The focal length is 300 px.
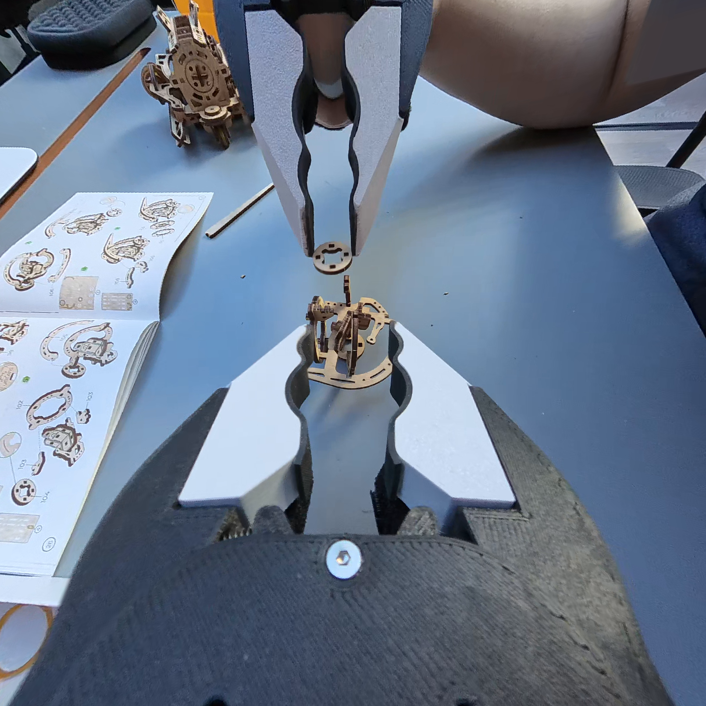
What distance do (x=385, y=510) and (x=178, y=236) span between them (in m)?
0.260

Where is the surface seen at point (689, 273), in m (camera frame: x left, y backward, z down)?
(-0.241, -0.212, -0.057)

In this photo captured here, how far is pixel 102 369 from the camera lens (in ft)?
0.632

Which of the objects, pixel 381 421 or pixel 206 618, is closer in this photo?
pixel 206 618

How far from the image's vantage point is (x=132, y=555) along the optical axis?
0.054 metres

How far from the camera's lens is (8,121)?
0.369 meters

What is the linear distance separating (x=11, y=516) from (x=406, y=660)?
0.235m

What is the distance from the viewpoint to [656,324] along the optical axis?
0.203 meters

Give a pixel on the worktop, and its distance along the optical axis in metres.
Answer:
(496, 305), 0.215 metres

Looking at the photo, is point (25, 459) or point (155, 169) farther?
point (155, 169)

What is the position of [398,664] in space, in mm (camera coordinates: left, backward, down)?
(-6, -40, 42)

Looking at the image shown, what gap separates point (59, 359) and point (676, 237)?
1.490 ft

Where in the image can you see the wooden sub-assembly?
(349, 340)

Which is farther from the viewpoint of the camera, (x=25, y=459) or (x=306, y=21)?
(x=25, y=459)

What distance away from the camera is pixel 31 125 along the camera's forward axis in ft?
1.188

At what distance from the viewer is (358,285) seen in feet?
0.753

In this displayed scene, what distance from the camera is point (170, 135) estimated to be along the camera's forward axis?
33.9 cm

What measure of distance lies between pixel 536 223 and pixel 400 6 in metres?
0.187

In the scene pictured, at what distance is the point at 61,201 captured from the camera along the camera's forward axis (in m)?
0.292
